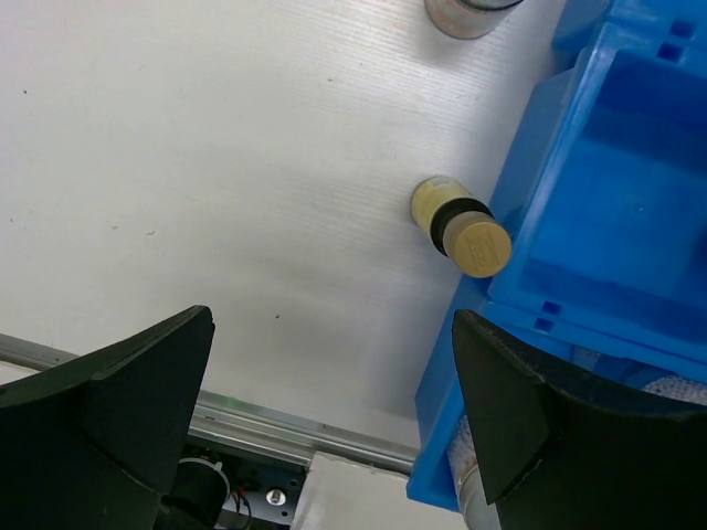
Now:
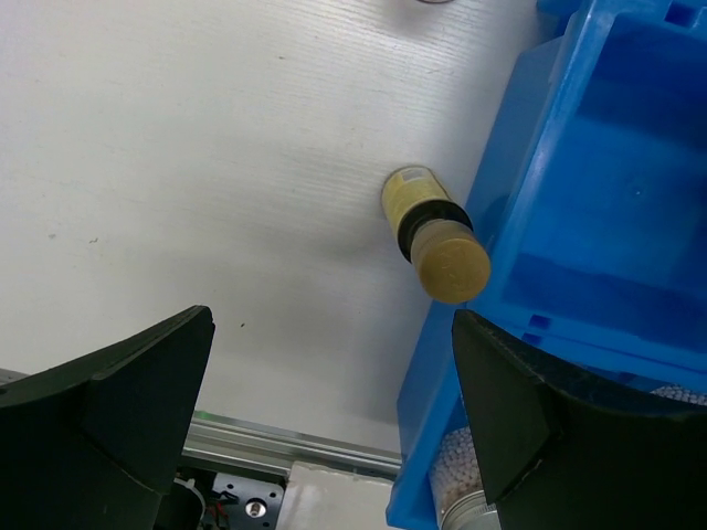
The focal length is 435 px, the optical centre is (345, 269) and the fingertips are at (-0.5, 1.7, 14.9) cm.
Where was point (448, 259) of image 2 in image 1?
[476, 239]
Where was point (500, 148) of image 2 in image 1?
[518, 164]
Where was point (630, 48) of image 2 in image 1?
[630, 78]
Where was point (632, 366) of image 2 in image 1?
[639, 354]
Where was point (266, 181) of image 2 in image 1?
[308, 186]
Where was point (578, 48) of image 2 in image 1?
[585, 76]
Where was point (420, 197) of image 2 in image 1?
[449, 196]
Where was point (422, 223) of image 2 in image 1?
[453, 216]
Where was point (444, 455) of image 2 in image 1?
[462, 432]
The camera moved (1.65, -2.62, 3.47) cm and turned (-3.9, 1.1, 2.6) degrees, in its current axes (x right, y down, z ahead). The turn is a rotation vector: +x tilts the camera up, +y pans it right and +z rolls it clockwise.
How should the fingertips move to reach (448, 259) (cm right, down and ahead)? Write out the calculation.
In image 1: (476, 239)
Lens distortion: small
With the camera's turn undone = (476, 239) rotated by (3.9, -1.1, -2.6) degrees = (466, 204)
Parallax in y = 204 - 259 = -55 px
Pixels from centre = 204 - 269 = -65 px
Depth = (focal length · move down - pixels from centre · move ahead) / parallax = (435 · (-2.62) - (-65) · 3.47) / (-55) = (-1139.7 - (-225.55)) / (-55) = -914.15 / (-55) = 16.6 cm
Right of the camera = (x - centre x) · depth / focal length = (448 - 345) · 16.6 / 435 = 3.9 cm
Down from the camera = (y - centre y) · depth / focal length = (259 - 269) · 16.6 / 435 = -0.4 cm
From the fingertips = (right, down, depth) - fingertips = (3.9, -0.4, 16.6) - (-0.5, 1.7, 14.9) = (4.4, -2.1, 1.7) cm
Would the fingertips close on that exact spot? no
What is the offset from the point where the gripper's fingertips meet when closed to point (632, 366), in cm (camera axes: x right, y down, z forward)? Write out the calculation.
In image 1: (639, 354)
Lens distortion: small
With the camera's turn undone = (639, 354) rotated by (3.9, -1.1, -2.6) degrees = (627, 310)
Parallax in y = 310 - 366 = -56 px
Pixels from centre = 310 - 269 = 41 px
Depth = (focal length · move down - pixels from centre · move ahead) / parallax = (435 · (-2.62) - 41 · 3.47) / (-56) = (-1139.7 - 142.27) / (-56) = -1281.97 / (-56) = 22.9 cm
Right of the camera ≈ 15.3 cm
Down from the camera ≈ 5.2 cm
From the fingertips = (right, down, depth) - fingertips = (15.3, 5.2, 22.9) - (-0.5, 1.7, 14.9) = (15.8, 3.5, 8.0) cm
Would the fingertips close on that exact spot? no
